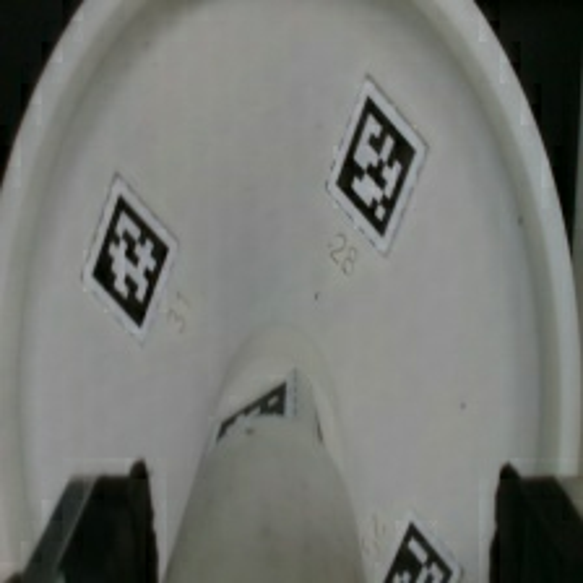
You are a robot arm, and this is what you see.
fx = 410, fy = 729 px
Prompt: dist pixel (488,243) to pixel (170,313)?
1. 6.6 cm
2. 12.2 cm
Response: 2

Prompt: Along the viewing direction, how far away is pixel (488,243)?
1. 29.5 cm
2. 4.3 cm
3. 8.1 cm
4. 15.5 cm
Response: 4

Prompt: Camera-to-pixel (6,519) range?
1. 28.5 cm
2. 16.7 cm
3. 9.8 cm
Response: 2

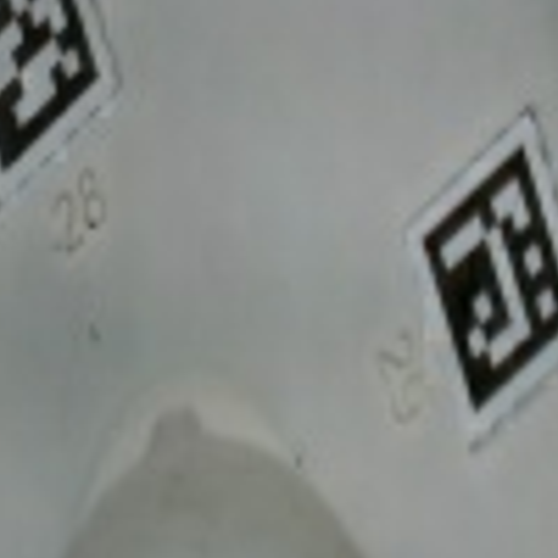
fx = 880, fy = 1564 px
Prompt: dist pixel (443,214) to pixel (555,488)?
1. 1.8 cm
2. 6.2 cm
3. 11.5 cm
4. 3.4 cm
Response: 4

Prompt: Along the viewing direction, how far away is pixel (175,220)?
1. 31.5 cm
2. 63.3 cm
3. 15.6 cm
Response: 3

Prompt: Camera-to-pixel (298,75) range?
1. 4.2 cm
2. 8.2 cm
3. 15.9 cm
4. 31.0 cm
Response: 3

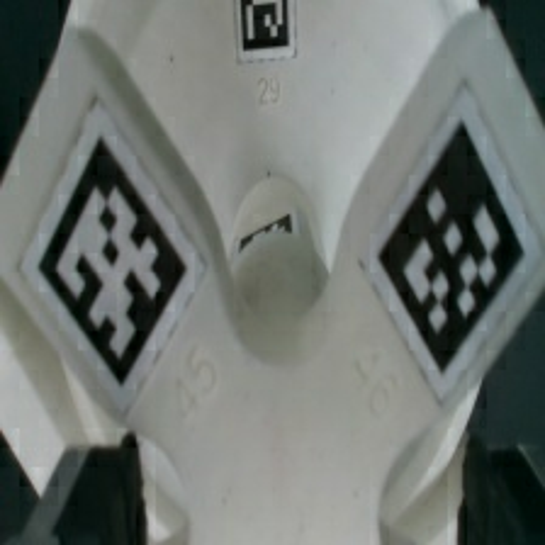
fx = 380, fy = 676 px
Prompt: dist pixel (37,285) to pixel (190,100)?
1. 7.3 cm
2. 10.8 cm
Response: 2

Prompt: Along the viewing direction, how far away is pixel (156,169)?
1. 3.7 cm
2. 12.5 cm
3. 6.8 cm
4. 22.9 cm
Response: 3

Prompt: Camera-to-pixel (290,171) range?
1. 33.6 cm
2. 17.6 cm
Response: 2

